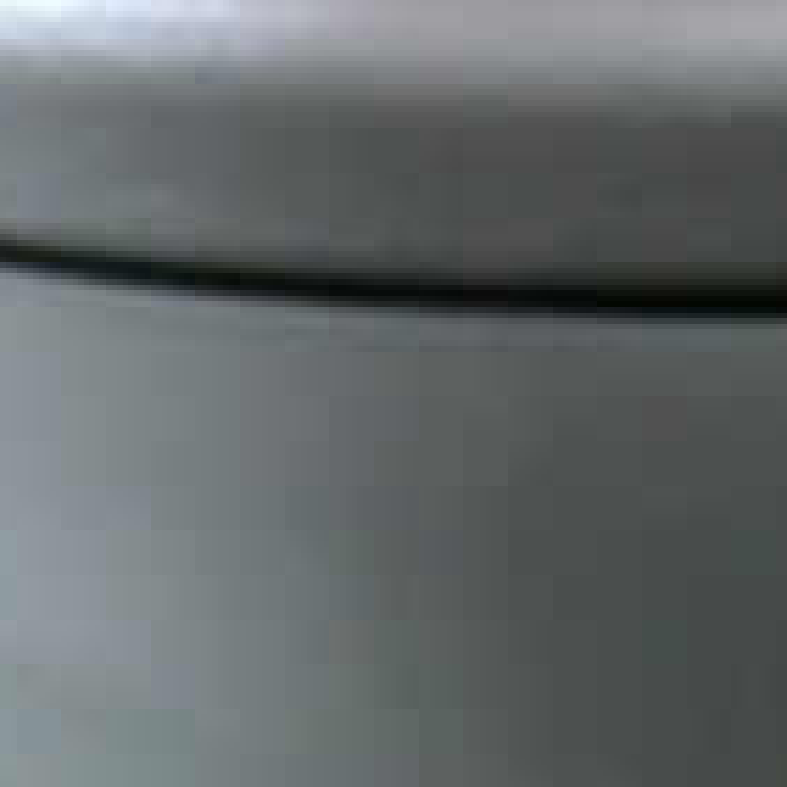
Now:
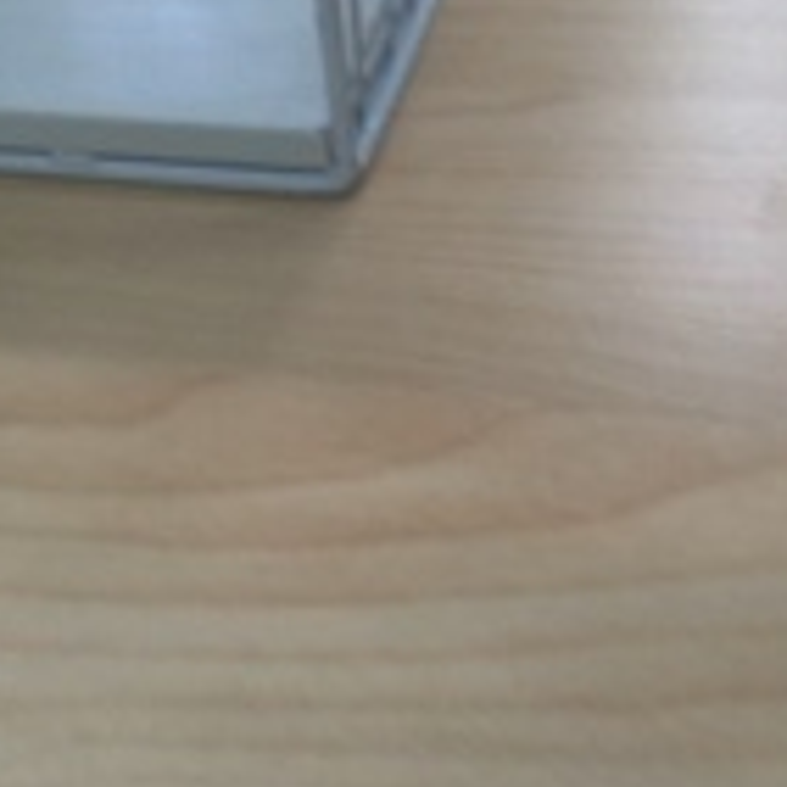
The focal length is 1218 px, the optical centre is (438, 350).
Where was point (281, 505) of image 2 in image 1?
out of view
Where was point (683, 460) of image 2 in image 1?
out of view
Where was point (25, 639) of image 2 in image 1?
out of view
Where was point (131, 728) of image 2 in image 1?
out of view
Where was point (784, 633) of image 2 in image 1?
out of view
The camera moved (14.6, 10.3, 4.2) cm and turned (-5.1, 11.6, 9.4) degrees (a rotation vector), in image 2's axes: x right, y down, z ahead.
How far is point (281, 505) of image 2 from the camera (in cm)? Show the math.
Same point in image 1: out of view, so can't triangulate
Estimated depth ≈ 18.9 cm
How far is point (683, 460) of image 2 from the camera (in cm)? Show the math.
Same point in image 1: out of view, so can't triangulate
Estimated depth ≈ 19.0 cm
